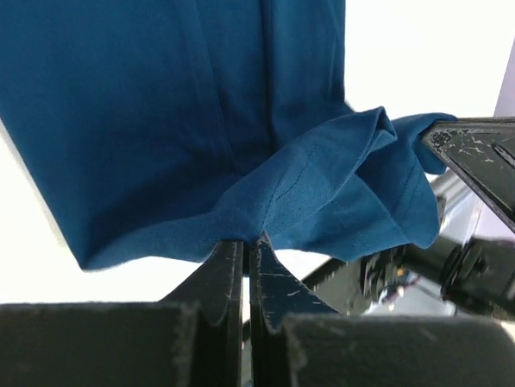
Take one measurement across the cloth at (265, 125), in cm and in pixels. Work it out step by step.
Real size ~ 21.7 cm
Opposite edges: (4, 125), (428, 125)
Size in pixels = 428 - 4 = 424 px
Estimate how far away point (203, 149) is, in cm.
22.4
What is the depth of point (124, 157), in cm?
19.4
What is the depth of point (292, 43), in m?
0.240
